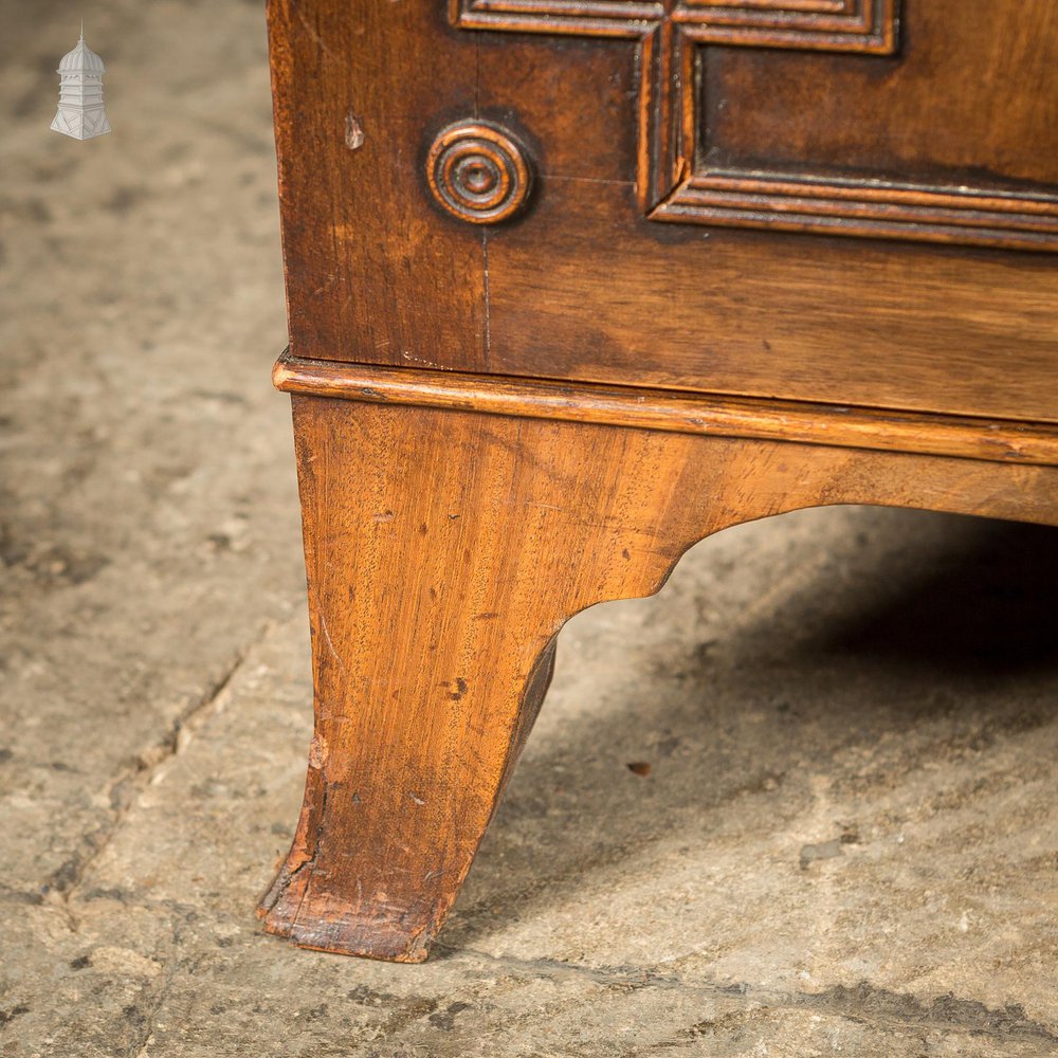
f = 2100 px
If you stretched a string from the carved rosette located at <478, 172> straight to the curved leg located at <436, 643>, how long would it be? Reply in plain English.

Roughly 0.145 m in a straight line.

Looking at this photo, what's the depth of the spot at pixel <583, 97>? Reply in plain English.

It's about 0.527 m away.

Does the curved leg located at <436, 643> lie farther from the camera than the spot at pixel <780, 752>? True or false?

False.

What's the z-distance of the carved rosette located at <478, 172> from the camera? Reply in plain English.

I'd say 0.537 m.

